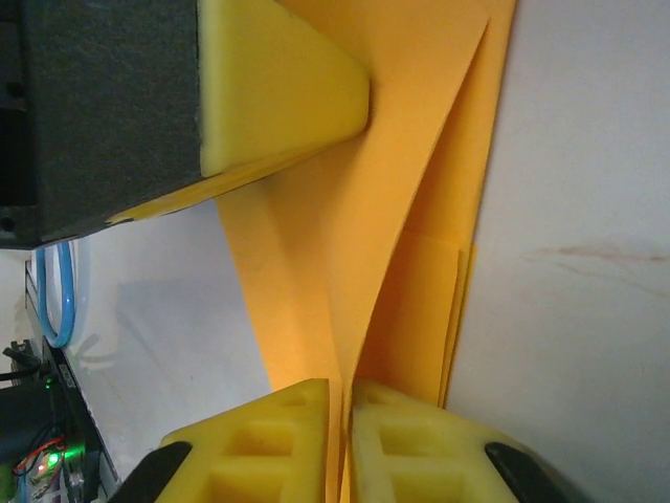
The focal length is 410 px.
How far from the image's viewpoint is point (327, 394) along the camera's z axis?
0.08 metres

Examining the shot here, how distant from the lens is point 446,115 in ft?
0.26

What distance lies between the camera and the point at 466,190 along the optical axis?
7.6 cm

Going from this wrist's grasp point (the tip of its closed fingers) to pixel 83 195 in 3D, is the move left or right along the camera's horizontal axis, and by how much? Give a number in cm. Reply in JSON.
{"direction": "left", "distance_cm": 4.5}

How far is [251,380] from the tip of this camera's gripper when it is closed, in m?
0.05

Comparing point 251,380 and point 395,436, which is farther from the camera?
point 251,380

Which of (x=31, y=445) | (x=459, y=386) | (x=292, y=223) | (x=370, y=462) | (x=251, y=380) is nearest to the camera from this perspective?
(x=370, y=462)

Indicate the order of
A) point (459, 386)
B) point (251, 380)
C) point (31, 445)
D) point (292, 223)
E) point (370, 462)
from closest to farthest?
point (370, 462)
point (459, 386)
point (292, 223)
point (251, 380)
point (31, 445)

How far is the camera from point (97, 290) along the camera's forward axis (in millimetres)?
292

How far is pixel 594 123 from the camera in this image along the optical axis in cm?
6.1

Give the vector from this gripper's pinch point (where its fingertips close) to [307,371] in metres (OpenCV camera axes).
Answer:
(-0.008, -0.001, 0.020)

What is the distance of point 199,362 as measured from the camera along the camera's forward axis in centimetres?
16.9

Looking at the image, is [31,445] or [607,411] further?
[31,445]

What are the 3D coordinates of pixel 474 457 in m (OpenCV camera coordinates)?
(0.021, 0.030, 0.060)

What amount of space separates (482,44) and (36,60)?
3.00 inches

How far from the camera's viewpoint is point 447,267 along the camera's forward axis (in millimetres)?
80

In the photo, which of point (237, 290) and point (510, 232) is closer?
point (510, 232)

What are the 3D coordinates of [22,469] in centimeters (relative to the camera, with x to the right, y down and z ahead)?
(-26.4, 18.5, 34.7)

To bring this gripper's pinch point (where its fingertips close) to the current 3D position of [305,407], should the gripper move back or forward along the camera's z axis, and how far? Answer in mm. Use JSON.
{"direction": "back", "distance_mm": 18}

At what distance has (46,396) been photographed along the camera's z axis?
35.4cm

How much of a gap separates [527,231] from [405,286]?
0.03m

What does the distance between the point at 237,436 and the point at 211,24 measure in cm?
6.9

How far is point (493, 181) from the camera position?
0.241 ft

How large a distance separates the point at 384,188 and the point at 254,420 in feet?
0.17

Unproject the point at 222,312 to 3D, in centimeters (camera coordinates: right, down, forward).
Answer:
(-4.1, 2.3, 15.1)

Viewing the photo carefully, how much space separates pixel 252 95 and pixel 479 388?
0.07 meters

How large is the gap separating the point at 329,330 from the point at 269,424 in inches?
1.50
